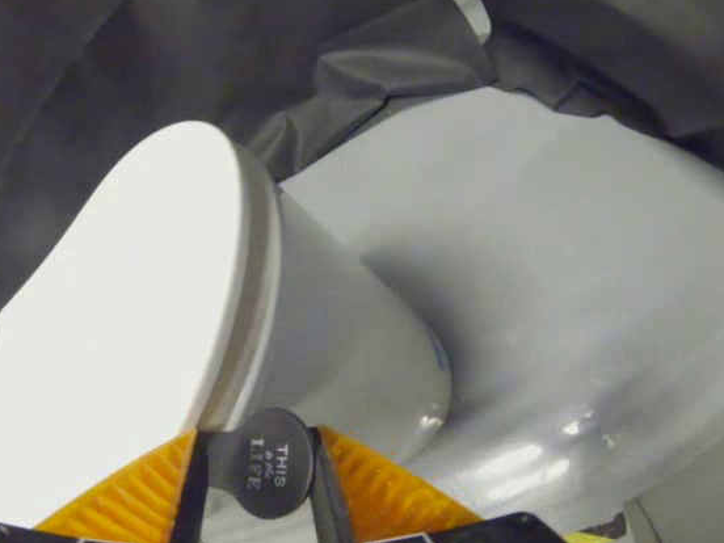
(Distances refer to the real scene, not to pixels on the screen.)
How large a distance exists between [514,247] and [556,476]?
30.8 centimetres

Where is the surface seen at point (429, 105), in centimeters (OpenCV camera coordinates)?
(14.0, -34.3, 71.9)

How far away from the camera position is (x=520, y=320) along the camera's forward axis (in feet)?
1.482

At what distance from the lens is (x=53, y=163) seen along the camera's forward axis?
2.374 feet

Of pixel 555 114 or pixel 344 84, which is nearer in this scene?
pixel 555 114

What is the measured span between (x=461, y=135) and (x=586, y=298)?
368 mm

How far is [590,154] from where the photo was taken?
1.607ft

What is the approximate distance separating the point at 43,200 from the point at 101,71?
0.385 m

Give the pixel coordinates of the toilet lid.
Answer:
(120, 323)

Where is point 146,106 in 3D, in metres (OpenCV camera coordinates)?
(-0.447, -0.416, 0.763)

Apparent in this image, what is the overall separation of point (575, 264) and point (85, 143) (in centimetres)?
94.5

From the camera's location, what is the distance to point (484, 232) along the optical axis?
21.19 inches

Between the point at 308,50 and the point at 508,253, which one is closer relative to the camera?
the point at 508,253

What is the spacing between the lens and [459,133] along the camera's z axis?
0.647m

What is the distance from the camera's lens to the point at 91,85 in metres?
0.652

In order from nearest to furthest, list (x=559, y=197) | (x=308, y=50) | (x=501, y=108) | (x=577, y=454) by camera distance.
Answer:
(x=577, y=454) < (x=559, y=197) < (x=501, y=108) < (x=308, y=50)

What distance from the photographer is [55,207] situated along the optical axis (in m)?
0.805

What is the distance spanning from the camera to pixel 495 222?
536 mm
